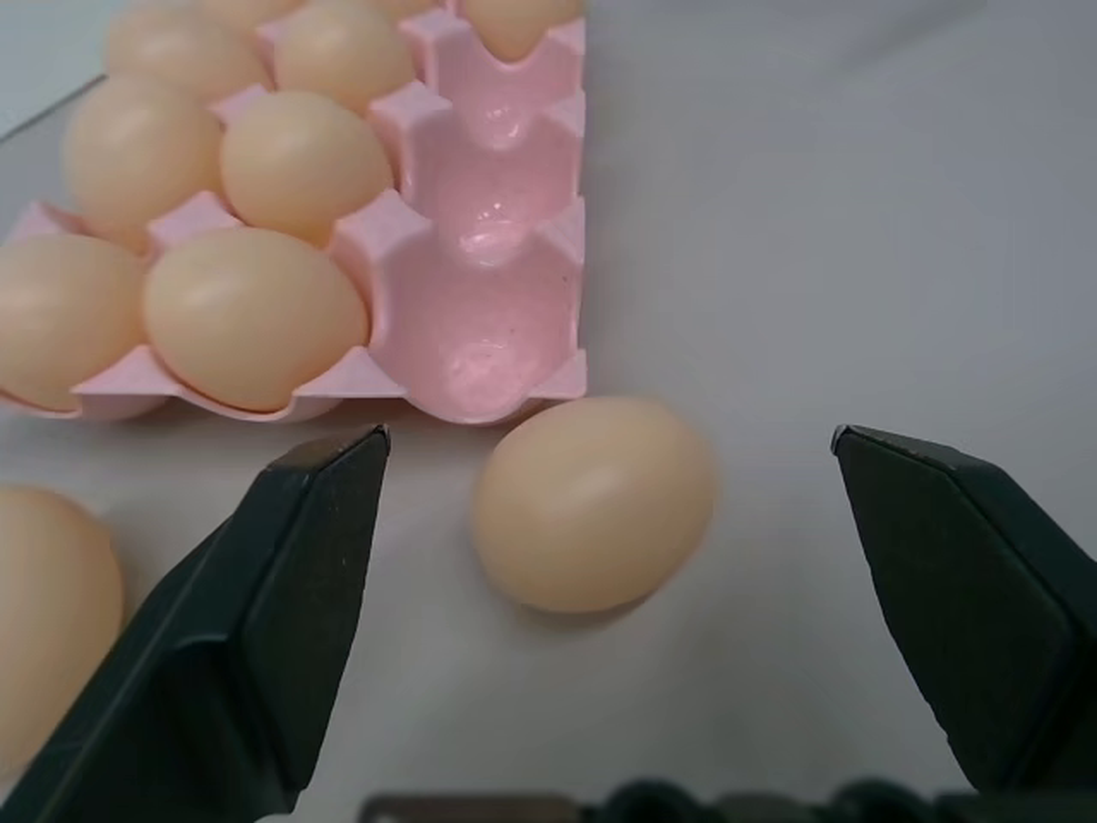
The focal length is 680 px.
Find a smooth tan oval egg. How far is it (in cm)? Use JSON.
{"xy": [595, 496], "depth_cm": 11.0}
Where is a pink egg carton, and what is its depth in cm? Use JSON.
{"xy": [463, 258], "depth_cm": 16.2}
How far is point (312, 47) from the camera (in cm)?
17.3
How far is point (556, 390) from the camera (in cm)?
13.4
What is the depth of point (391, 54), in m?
0.184
